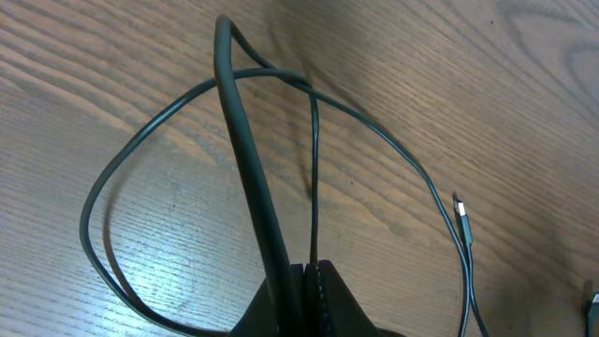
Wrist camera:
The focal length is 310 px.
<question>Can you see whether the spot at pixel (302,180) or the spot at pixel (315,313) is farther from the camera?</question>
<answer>the spot at pixel (302,180)</answer>
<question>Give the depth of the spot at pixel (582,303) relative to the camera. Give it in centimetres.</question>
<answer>33.4 cm</answer>
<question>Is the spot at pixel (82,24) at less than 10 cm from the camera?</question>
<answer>nope</answer>
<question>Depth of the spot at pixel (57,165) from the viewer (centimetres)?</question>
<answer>20.7 cm</answer>
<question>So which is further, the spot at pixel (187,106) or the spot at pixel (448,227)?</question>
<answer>the spot at pixel (448,227)</answer>
